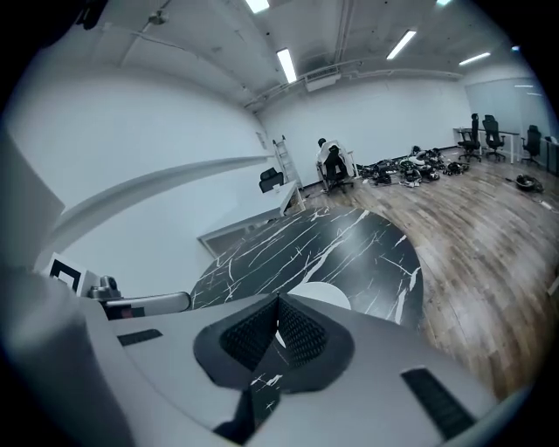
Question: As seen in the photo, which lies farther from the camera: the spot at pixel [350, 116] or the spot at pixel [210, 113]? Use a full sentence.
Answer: In this photo, of the spot at pixel [350, 116] and the spot at pixel [210, 113], the more distant one is the spot at pixel [350, 116].

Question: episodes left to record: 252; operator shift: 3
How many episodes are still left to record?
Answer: There are 252 episodes left to record.

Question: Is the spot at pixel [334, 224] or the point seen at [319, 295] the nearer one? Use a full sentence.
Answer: Of the spot at pixel [334, 224] and the point seen at [319, 295], the shallower in depth is the point seen at [319, 295].

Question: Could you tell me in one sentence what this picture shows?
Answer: A fisheye view from a gripper shows its dark jaws over a black marble-patterned table with a white round object on it, in a white-walled room with a wood-look floor, office chairs and a jumble of dark equipment in the background.

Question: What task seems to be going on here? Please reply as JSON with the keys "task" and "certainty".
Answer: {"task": "the gripper is positioned over a round white object on a marble-patterned table, possibly to handle it", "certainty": "low"}

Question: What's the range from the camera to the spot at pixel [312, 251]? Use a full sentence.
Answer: The depth of the spot at pixel [312, 251] is 405 millimetres.

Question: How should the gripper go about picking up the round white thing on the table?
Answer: Approach it slowly and grip it gently by its edge, taking care not to press the jaws into the tabletop.

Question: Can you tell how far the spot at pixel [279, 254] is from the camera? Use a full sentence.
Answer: The distance from the camera to the spot at pixel [279, 254] comes out to 465 millimetres.

